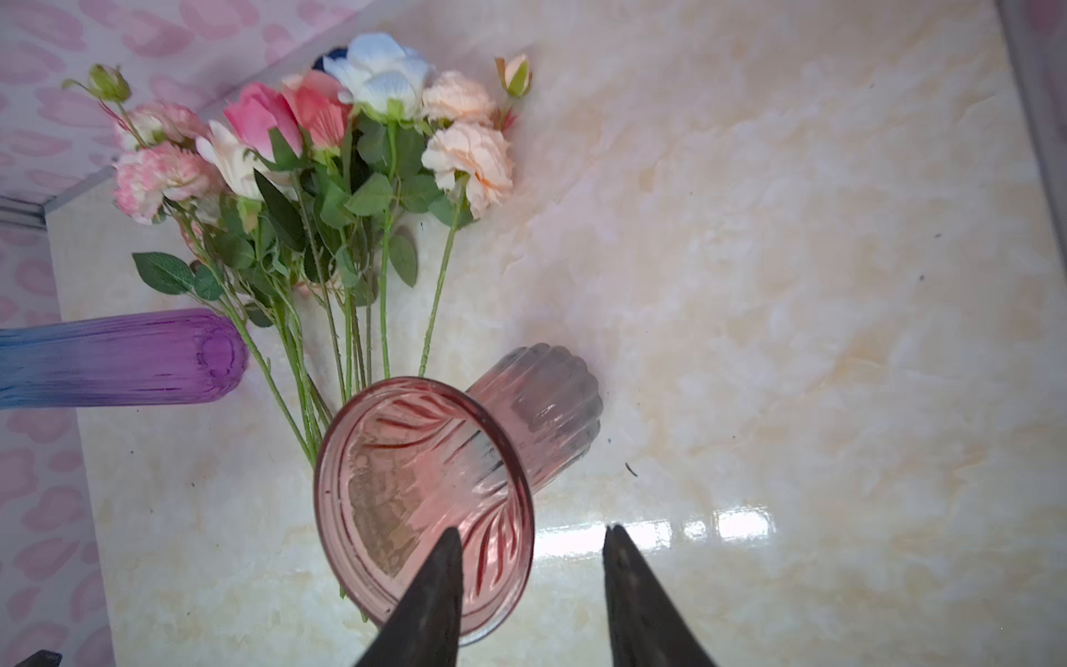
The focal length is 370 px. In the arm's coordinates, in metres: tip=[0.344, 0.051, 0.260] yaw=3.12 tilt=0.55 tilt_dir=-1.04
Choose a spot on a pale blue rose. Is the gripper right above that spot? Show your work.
Pale blue rose: at (383, 73)
Where the gripper would land: (612, 394)
Error right in the image ≈ -0.170 m
Error up in the image ≈ 0.247 m
Image right, in the arm's axes = (cos(yaw), sin(yaw)) = (cos(3.12), sin(3.12)) = (-1.000, 0.022)
Image up, in the arm's axes = (-sin(yaw), cos(yaw)) = (-0.022, -1.000)
Move = error right * image right + error up * image up = -0.170 * (-1.000, 0.022) + 0.247 * (-0.022, -1.000) = (0.165, -0.251) m
Goal = tip + move = (0.344, 0.051) + (0.165, -0.251) = (0.509, -0.200) m
Distance to move = sqrt(0.165^2 + (-0.251)^2) = 0.300 m
Lined up (within 0.02 m)? 0.300 >= 0.02, so no
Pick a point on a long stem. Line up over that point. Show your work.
Long stem: at (461, 198)
Where the gripper would land: (612, 394)
Error right in the image ≈ -0.130 m
Error up in the image ≈ 0.166 m
Image right, in the arm's axes = (cos(yaw), sin(yaw)) = (cos(3.12), sin(3.12)) = (-1.000, 0.022)
Image up, in the arm's axes = (-sin(yaw), cos(yaw)) = (-0.022, -1.000)
Move = error right * image right + error up * image up = -0.130 * (-1.000, 0.022) + 0.166 * (-0.022, -1.000) = (0.126, -0.169) m
Goal = tip + move = (0.344, 0.051) + (0.126, -0.169) = (0.470, -0.118) m
Distance to move = sqrt(0.126^2 + (-0.169)^2) = 0.211 m
Already lined up (within 0.02 m)? 0.211 >= 0.02, so no
